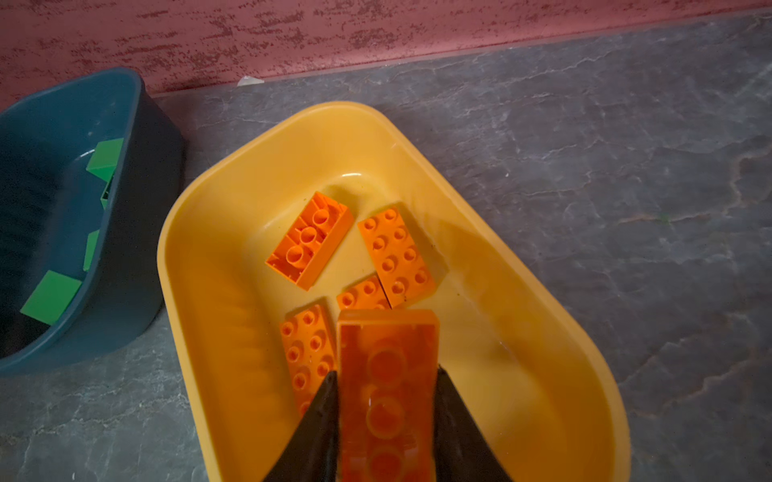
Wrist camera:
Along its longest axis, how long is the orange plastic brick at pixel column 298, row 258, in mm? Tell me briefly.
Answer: around 65 millimetres
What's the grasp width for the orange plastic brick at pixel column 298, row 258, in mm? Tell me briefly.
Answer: 37 millimetres or so.
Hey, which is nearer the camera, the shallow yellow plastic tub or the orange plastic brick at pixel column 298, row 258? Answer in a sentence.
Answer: The closer one is the shallow yellow plastic tub.
